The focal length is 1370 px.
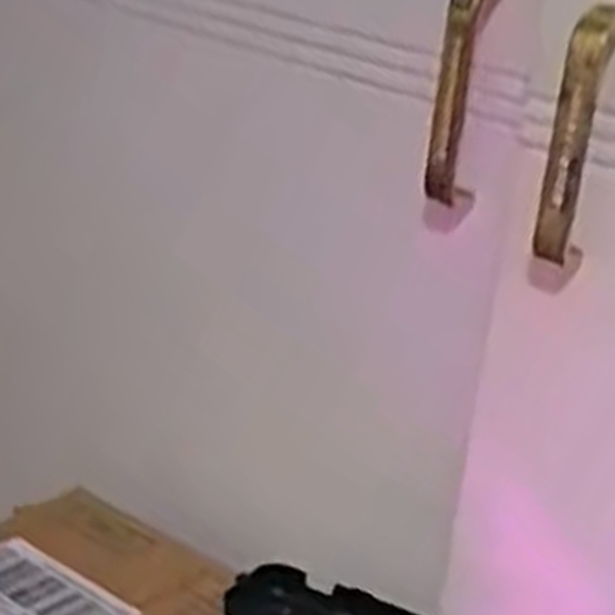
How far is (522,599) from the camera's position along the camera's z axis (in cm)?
65.2

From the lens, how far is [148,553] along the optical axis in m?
0.754

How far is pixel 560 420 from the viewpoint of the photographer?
63.2 cm

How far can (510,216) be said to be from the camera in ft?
2.043

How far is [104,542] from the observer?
75.9cm

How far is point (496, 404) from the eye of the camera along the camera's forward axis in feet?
2.078

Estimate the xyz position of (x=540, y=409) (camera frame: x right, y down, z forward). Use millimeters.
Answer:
(104, 47, 632)

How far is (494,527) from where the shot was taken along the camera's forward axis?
649 mm

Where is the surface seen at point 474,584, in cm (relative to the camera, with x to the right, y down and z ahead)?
(7.9, 13.2, 65.7)

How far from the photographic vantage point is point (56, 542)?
2.485 ft

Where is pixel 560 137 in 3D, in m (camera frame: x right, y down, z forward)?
(0.098, -0.066, 0.560)

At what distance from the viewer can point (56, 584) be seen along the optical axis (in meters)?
0.708
